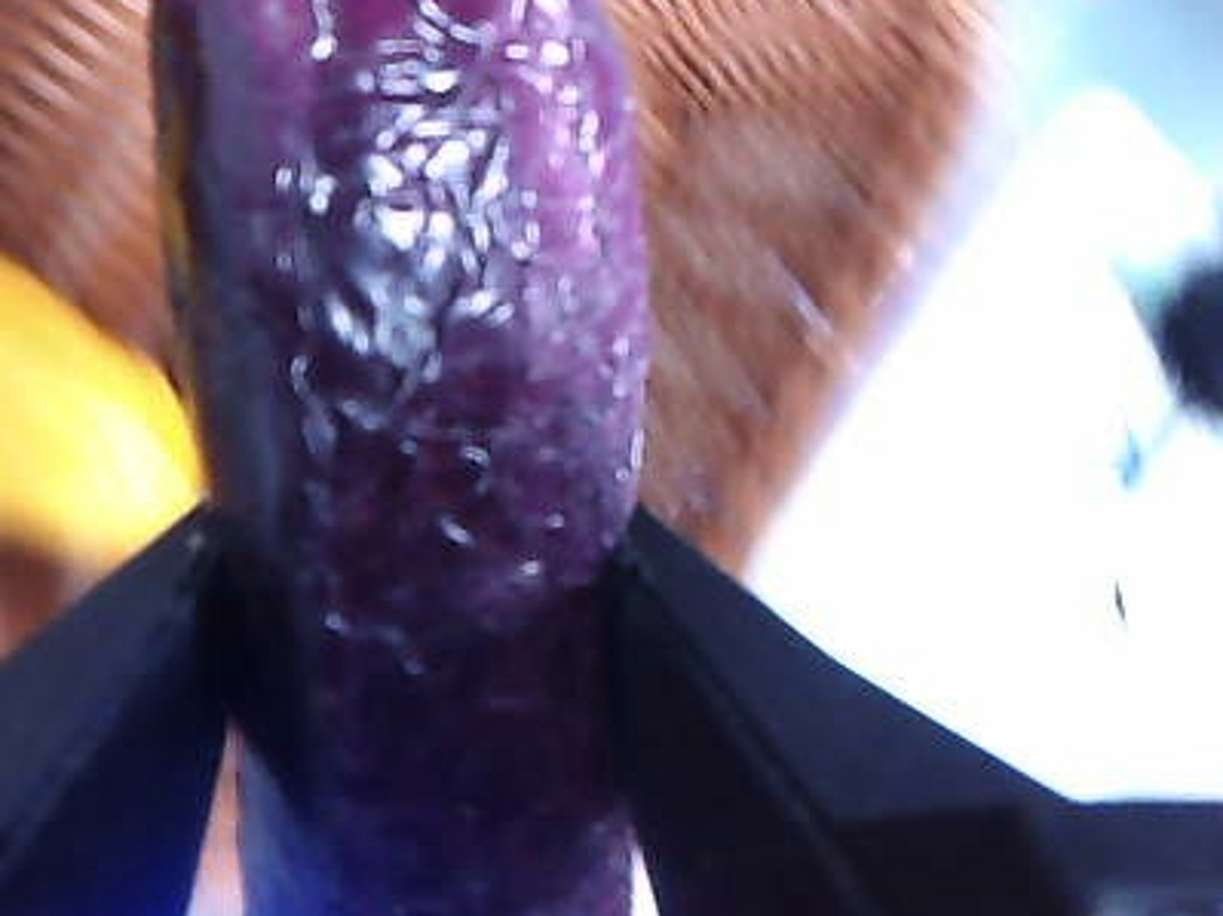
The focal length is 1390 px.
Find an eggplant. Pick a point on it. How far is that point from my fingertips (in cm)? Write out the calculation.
Where the fingertips would meet: at (414, 540), depth ≈ 13.3 cm
Eggplant: at (412, 353), depth ≈ 9.4 cm
Forward = object depth - fingertip depth = 9.4 - 13.3 = -3.9 cm
Right of the fingertips ≈ 0.0 cm
Down from the fingertips ≈ -2.0 cm
Straight-line distance = sqrt(forward^2 + right^2 + down^2) = sqrt((-3.9)^2 + 0.0^2 + (-2.0)^2) = 4.4 cm
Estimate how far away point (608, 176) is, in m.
0.098
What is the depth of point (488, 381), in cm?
9.5
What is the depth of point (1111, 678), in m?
0.433
